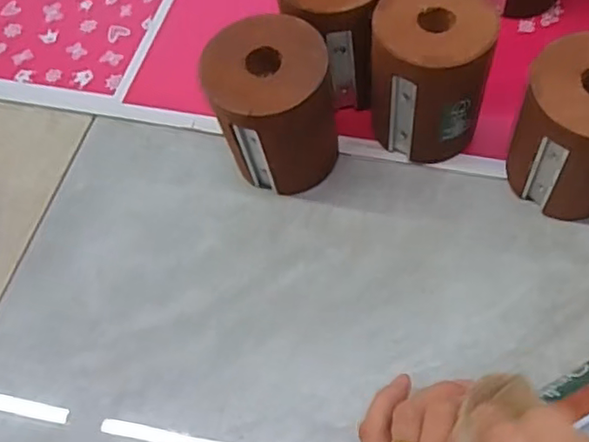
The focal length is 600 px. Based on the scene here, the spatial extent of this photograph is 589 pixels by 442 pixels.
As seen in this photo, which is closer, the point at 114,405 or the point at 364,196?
the point at 114,405

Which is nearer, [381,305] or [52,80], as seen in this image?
[381,305]

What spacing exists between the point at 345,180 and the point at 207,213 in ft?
0.343

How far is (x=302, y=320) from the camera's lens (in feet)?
1.292

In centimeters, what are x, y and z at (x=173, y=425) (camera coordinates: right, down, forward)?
(-7.3, 12.4, 37.2)

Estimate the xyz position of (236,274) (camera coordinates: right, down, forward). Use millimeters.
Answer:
(-39, 37, 415)

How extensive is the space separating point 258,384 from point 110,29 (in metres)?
0.355

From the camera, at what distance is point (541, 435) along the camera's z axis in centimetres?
22.8

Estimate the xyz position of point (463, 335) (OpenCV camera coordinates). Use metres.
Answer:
(0.108, 0.073, 0.377)

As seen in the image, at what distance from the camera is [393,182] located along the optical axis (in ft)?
1.444

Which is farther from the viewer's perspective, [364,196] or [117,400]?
[364,196]

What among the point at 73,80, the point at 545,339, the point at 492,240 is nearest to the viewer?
the point at 545,339

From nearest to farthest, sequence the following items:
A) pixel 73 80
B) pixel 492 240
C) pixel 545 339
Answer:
pixel 545 339 → pixel 492 240 → pixel 73 80

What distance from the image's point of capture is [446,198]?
0.429 meters

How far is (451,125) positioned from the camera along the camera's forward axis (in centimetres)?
40.4

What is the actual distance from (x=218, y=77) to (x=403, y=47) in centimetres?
11.4

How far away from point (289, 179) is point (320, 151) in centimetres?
3.2

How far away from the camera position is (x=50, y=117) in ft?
1.653

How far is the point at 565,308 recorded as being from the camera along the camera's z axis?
37.5 cm

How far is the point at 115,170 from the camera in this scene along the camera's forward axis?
0.473m

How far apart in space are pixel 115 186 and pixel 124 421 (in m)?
0.177

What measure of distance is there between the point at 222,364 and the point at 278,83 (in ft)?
0.586

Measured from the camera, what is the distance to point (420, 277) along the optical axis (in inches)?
15.76
